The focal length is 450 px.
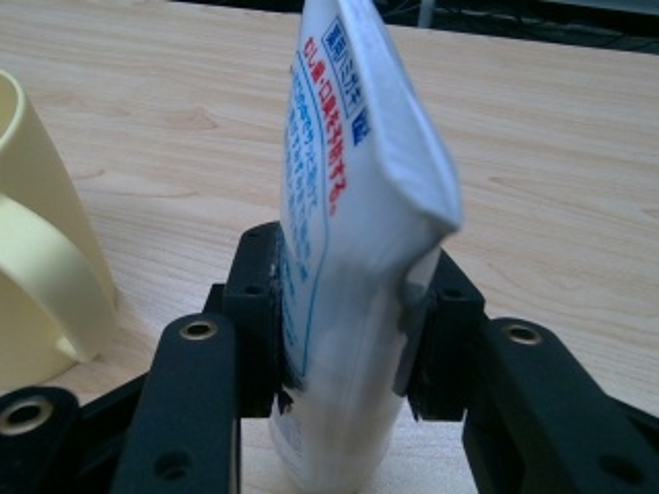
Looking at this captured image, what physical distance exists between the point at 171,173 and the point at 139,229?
0.148ft

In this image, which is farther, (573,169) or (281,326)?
(573,169)

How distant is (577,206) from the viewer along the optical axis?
0.794ft

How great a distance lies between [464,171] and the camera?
259mm

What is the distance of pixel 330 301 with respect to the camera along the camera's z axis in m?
0.069

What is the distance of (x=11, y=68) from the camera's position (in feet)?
1.126

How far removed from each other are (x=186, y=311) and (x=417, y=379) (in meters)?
0.141

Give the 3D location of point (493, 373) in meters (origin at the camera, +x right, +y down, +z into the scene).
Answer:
(0.025, 0.019, 0.070)

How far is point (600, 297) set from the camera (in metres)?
0.206

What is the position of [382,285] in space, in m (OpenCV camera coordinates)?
(0.007, 0.005, 0.063)

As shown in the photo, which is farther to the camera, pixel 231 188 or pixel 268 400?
pixel 231 188

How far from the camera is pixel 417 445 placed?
164mm

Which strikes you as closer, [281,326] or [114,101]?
[281,326]

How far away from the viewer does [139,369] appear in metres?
0.181

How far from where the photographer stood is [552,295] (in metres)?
0.206

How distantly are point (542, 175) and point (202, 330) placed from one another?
0.776 feet

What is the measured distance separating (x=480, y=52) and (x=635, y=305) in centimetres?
22.5

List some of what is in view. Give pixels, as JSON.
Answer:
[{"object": "white tube", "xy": [355, 194]}]
